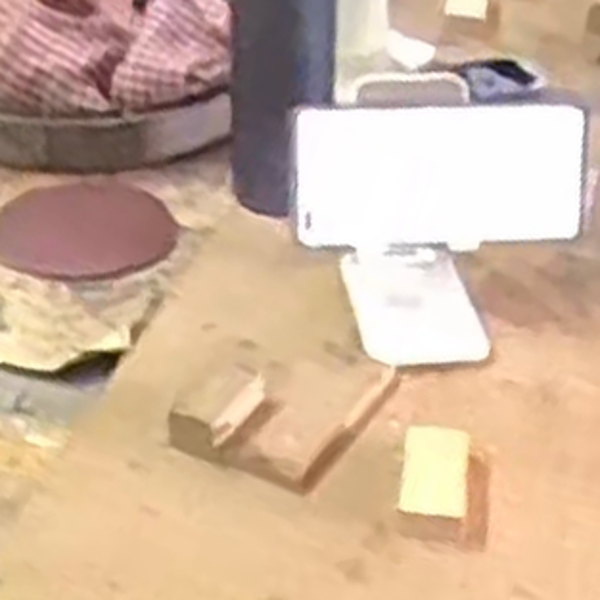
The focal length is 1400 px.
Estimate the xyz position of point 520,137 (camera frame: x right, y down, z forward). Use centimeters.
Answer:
(12.1, -8.9, 78.2)

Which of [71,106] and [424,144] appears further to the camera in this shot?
[71,106]

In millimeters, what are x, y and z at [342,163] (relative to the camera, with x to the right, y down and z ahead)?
(23, -74, 775)

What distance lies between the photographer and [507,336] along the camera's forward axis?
78.1 cm

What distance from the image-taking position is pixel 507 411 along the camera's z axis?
2.462 feet

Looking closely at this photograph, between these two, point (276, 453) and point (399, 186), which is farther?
point (399, 186)

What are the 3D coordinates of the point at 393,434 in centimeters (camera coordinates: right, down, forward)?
(4.8, 6.9, 71.8)

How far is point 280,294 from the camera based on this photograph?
2.645ft

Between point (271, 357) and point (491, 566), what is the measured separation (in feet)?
0.596

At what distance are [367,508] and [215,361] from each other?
5.52 inches

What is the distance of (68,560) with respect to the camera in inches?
24.57

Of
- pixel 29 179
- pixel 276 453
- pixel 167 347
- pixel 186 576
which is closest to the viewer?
pixel 186 576

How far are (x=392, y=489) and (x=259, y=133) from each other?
0.298m

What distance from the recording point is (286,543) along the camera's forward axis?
25.06 inches

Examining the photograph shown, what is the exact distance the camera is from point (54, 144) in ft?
3.178

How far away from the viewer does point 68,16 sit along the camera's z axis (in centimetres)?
98.7

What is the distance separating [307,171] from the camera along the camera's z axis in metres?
0.776

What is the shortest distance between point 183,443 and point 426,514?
0.417 feet

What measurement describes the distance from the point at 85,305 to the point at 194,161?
0.168 meters

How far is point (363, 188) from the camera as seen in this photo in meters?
0.785

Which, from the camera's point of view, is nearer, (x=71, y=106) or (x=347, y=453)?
(x=347, y=453)

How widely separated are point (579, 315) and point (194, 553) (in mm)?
300

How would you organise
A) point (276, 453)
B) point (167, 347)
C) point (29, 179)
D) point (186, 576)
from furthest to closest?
1. point (29, 179)
2. point (167, 347)
3. point (276, 453)
4. point (186, 576)
